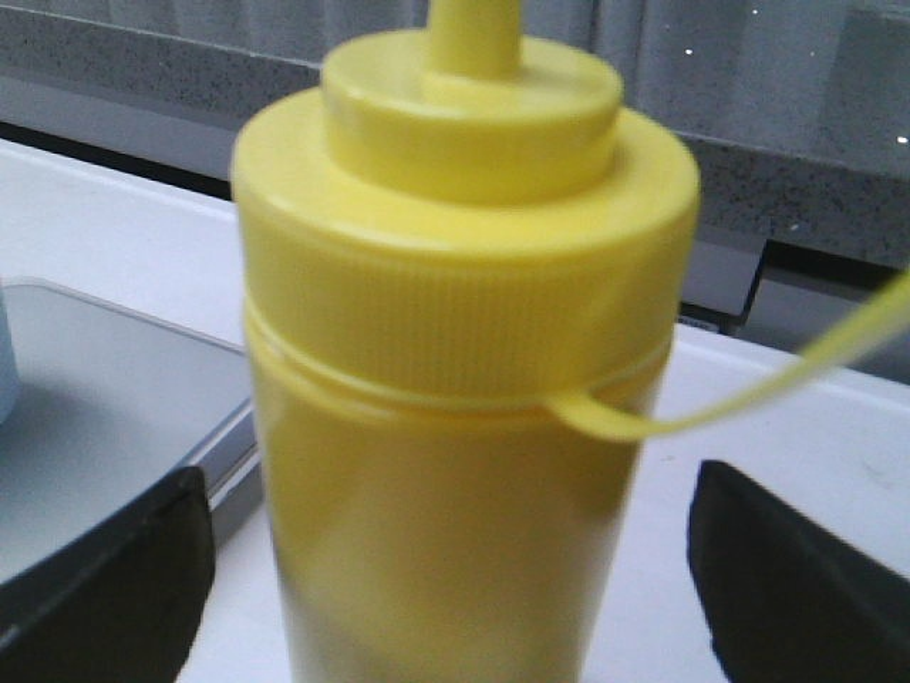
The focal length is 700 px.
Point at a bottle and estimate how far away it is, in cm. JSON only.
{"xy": [457, 357], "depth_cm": 7.6}
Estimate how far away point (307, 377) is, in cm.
8.4
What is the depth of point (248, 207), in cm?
8.1
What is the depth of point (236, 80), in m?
0.406
